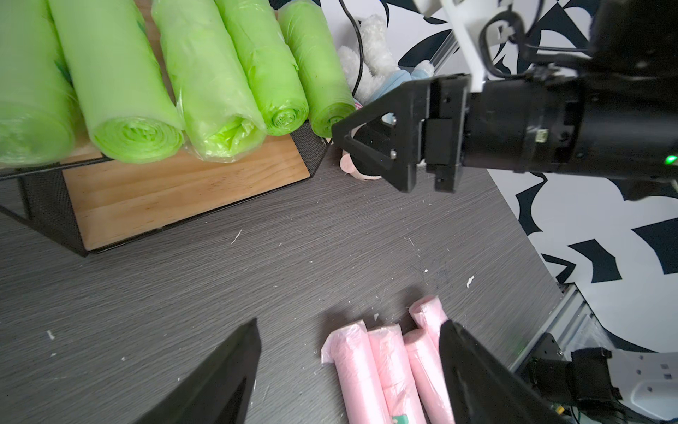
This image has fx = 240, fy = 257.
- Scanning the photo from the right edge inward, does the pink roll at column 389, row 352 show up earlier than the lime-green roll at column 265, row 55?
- Yes
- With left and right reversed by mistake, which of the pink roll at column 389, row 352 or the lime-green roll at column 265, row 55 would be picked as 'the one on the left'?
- The pink roll
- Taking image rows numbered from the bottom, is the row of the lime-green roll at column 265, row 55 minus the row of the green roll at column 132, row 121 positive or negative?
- Positive
